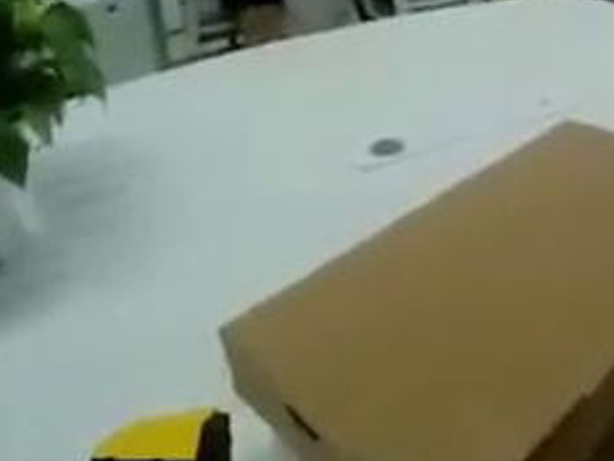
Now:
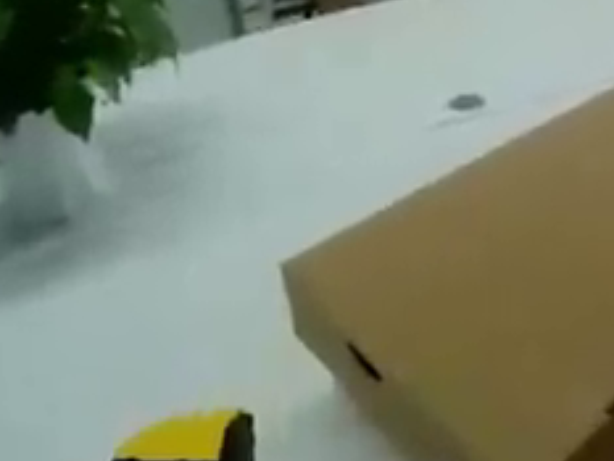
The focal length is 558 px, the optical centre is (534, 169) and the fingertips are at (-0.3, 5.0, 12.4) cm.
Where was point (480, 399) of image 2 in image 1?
[410, 456]
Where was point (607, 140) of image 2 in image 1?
[521, 201]
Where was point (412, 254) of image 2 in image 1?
[341, 318]
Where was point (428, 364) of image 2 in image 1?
[361, 422]
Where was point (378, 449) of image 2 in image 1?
out of view
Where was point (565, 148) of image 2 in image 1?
[483, 207]
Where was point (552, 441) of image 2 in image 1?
out of view
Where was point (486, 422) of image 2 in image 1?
out of view
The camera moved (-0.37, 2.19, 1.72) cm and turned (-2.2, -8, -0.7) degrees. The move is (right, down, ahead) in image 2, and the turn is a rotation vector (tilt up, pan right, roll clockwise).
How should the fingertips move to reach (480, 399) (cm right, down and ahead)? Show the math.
In image 1: (410, 456)
Lens distortion: too large to triangulate
Estimated depth ~ 16.7 cm
Right of the camera ~ -1.7 cm
Down from the camera ~ 7.3 cm
Offset = (right, down, depth) - fingertips = (-1.7, 7.3, 16.7) - (-0.3, 5.0, 12.4) = (-1.4, 2.3, 4.3) cm
Between the fingers? no
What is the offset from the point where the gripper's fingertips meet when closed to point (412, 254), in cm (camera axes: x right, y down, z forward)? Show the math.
In image 1: (341, 318)
Lens distortion: too large to triangulate
Estimated depth ~ 23.3 cm
Right of the camera = (x - centre x) * depth / focal length = (412 - 534) * 23.3 / 558 = -5.1 cm
Down from the camera = (y - centre y) * depth / focal length = (254 - 169) * 23.3 / 558 = 3.5 cm
Offset = (right, down, depth) - fingertips = (-5.1, 3.5, 23.3) - (-0.3, 5.0, 12.4) = (-4.8, -1.5, 10.9) cm
Between the fingers? no
